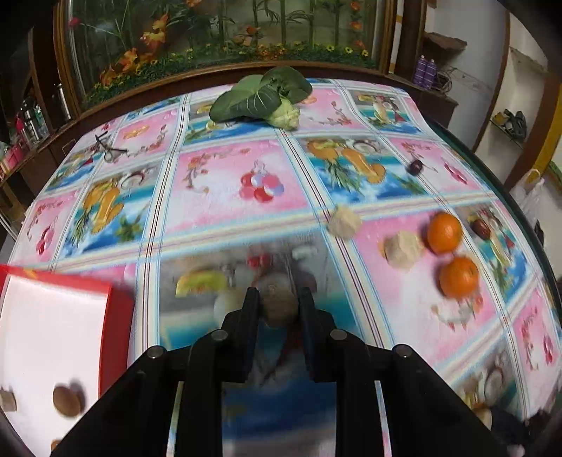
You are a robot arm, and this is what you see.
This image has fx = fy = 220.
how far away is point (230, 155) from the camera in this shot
217 mm.

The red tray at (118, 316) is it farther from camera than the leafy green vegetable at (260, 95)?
No.

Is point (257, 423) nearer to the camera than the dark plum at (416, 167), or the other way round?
Point (257, 423).

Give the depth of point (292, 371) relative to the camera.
100 mm.

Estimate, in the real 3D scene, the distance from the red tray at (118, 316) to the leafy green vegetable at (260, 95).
269 mm.

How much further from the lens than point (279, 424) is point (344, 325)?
33 mm.

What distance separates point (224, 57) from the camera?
743 mm.

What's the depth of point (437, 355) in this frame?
97 mm.

